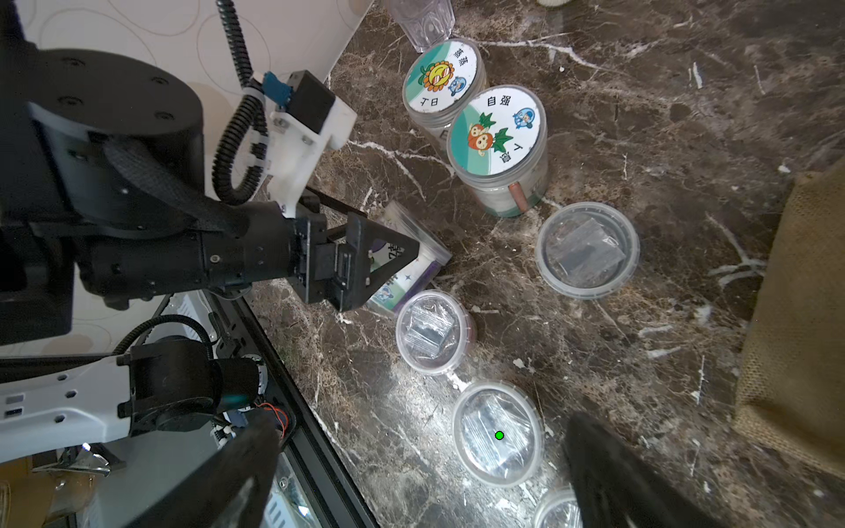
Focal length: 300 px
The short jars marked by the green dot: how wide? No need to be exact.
7 cm.
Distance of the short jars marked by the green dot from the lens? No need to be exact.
22 cm.
